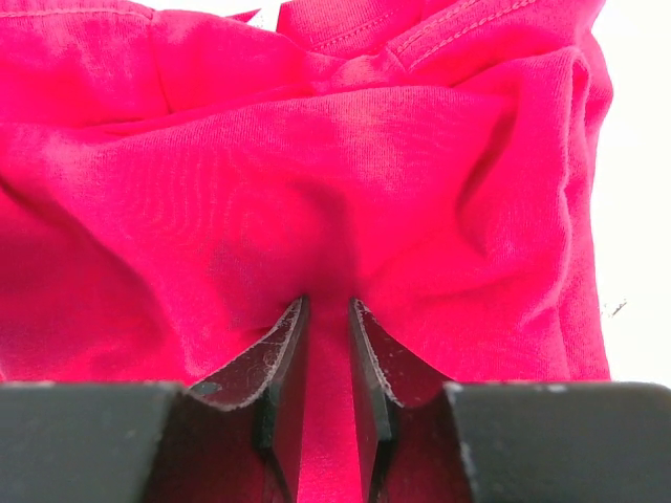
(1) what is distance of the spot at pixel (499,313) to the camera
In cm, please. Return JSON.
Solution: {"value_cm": 12.9}
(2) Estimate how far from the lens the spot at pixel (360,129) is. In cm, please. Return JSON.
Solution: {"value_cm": 12.0}
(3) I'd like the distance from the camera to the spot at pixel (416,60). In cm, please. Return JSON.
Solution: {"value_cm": 12.8}
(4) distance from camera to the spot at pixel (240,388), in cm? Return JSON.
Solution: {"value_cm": 7.3}
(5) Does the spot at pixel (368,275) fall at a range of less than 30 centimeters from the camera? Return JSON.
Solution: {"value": true}
